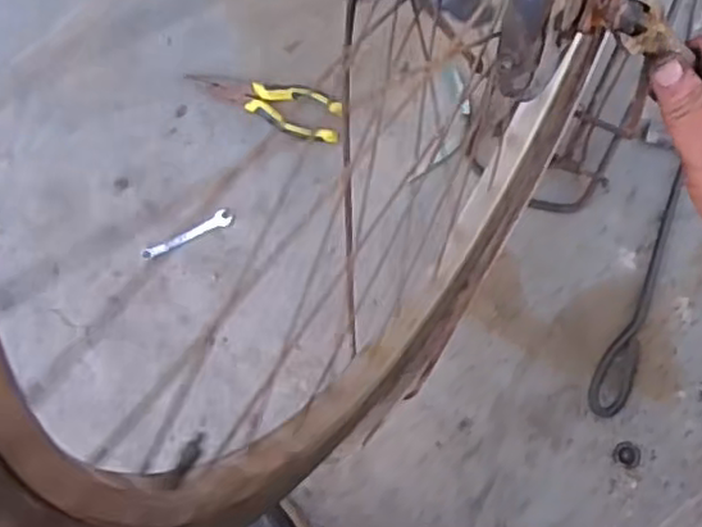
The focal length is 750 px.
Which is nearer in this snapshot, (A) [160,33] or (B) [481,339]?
(B) [481,339]

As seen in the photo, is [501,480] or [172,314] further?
[172,314]

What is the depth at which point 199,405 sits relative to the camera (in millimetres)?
841

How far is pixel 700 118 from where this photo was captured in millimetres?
358

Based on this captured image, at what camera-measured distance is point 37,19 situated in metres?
0.923

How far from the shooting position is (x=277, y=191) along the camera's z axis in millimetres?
837

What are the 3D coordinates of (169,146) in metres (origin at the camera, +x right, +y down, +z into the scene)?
(-0.199, -0.131, 0.879)

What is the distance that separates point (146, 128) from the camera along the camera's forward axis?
88.6 centimetres

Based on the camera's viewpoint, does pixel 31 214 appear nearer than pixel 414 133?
No

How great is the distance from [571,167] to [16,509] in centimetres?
62.1

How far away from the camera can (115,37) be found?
903 millimetres

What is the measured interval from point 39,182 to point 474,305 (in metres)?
0.515

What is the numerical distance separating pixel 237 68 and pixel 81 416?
16.53 inches

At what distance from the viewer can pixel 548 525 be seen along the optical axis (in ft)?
2.329

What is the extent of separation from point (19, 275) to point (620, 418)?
0.668 metres

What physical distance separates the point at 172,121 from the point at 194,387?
0.298m

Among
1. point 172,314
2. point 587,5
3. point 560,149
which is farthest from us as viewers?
point 172,314

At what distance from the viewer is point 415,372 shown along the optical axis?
591mm

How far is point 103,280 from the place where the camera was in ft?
2.890

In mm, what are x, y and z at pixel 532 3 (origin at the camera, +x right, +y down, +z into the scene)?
(77, -111, 313)

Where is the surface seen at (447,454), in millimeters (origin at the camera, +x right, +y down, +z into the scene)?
(100, 195, 758)

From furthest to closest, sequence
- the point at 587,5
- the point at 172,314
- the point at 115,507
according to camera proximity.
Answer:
the point at 172,314 > the point at 587,5 > the point at 115,507

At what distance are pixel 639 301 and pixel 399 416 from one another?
271mm
